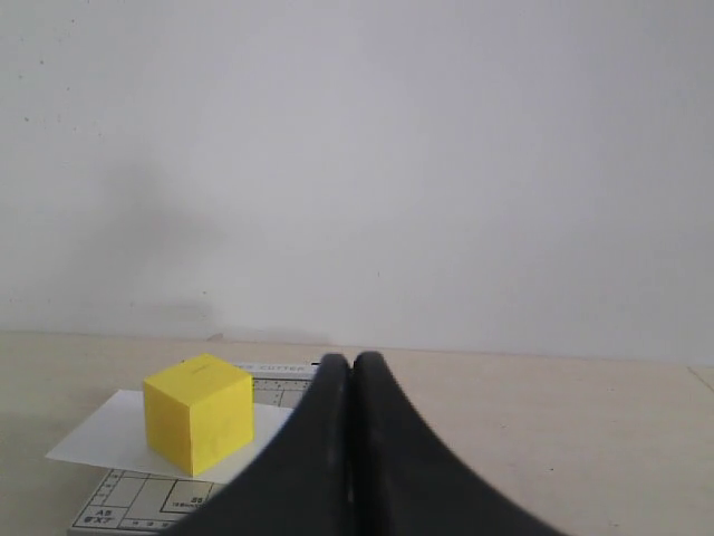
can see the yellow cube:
Yes.
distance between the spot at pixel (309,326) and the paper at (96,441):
0.308 metres.
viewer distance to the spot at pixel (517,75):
0.613 metres.
